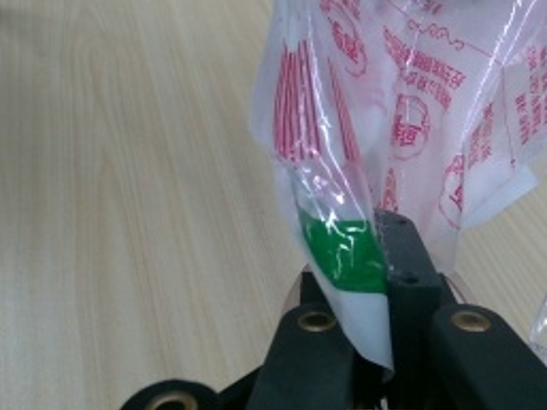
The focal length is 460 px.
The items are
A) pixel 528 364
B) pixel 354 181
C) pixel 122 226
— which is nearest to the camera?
pixel 528 364

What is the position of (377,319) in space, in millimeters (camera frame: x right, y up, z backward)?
(17, -19, -75)

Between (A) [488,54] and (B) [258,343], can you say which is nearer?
(A) [488,54]

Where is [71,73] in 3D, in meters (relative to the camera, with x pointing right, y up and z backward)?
(-0.140, 0.092, -0.344)

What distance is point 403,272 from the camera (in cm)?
7.8

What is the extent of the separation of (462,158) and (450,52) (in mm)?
28

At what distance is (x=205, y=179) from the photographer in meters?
0.307

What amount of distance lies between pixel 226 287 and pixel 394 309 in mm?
197

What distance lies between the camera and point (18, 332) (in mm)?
233

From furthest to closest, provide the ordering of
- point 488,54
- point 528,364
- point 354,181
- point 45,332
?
point 45,332 → point 488,54 → point 354,181 → point 528,364

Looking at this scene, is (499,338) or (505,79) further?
(505,79)

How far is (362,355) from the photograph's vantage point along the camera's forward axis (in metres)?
0.073

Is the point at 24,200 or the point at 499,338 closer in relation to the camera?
the point at 499,338

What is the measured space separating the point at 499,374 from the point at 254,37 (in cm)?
39.2

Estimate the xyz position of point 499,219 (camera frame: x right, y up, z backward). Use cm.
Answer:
(17.0, -1.1, -33.1)

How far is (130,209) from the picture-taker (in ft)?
0.934

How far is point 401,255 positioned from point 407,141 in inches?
1.59

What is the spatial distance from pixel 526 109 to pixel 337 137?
6.9 centimetres

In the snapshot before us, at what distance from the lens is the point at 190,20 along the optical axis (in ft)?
1.333

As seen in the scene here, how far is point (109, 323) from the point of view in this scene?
0.242m

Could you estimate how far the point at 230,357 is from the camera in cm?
24.0

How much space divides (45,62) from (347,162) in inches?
12.91

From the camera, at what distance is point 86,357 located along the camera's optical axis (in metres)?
0.230
